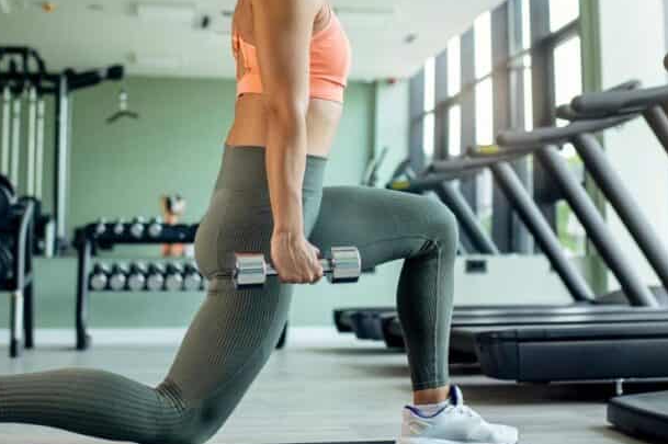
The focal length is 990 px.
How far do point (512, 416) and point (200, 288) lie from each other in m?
3.67

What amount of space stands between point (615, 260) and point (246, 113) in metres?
3.28

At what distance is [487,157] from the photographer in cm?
517

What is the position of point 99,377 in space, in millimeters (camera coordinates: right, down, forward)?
(-383, 254, 1613)

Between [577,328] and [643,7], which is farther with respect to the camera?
[643,7]

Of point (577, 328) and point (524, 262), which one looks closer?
point (577, 328)

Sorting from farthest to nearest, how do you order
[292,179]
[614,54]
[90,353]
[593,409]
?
1. [614,54]
2. [90,353]
3. [593,409]
4. [292,179]

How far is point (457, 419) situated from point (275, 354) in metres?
3.27

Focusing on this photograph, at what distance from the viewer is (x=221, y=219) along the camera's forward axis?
5.56 ft

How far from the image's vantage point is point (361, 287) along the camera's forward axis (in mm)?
6488

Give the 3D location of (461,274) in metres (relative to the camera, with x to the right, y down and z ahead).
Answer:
(0.82, 0.34, 6.42)

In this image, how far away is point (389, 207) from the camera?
1.89m

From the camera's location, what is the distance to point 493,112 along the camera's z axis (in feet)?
20.3

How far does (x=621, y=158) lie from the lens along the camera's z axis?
624 centimetres

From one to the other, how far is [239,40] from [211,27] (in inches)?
181

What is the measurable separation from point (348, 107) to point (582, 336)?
3819mm

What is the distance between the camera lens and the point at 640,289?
4689 millimetres

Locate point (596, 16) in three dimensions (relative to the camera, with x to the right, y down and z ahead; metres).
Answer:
(1.69, -1.32, 6.37)

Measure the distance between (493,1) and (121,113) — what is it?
2.52m

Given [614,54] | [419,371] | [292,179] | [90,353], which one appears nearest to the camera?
[292,179]

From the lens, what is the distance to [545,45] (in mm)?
6383

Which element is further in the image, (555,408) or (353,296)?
(353,296)

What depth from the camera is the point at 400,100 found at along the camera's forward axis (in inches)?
259
